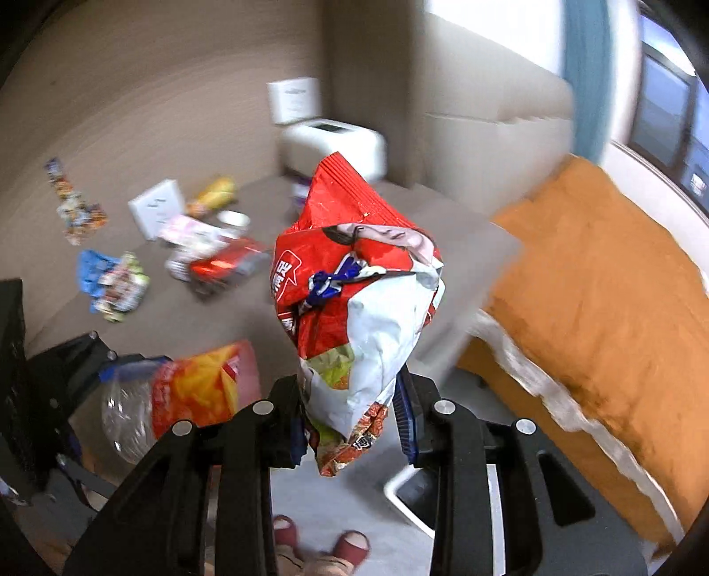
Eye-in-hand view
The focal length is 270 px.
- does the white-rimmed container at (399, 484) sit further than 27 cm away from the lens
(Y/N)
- Y
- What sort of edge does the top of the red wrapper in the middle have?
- A jagged, crimped edge
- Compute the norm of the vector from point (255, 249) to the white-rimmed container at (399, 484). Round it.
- 61 cm
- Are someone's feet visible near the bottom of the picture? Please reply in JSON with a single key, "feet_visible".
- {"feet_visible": true}
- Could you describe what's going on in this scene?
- A black gripper is holding a crumpled red and white wrapper up in front of a greyish-brown table in what looks like a bedroom. Other wrappers and packets are scattered on the table, and a second gripper on the left is near a clear and orange item. On the right is a bed with an orange cover, next to a window with a blue curtain.
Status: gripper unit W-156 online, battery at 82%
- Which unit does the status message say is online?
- W-156
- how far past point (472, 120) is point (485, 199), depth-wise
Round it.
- 18 cm
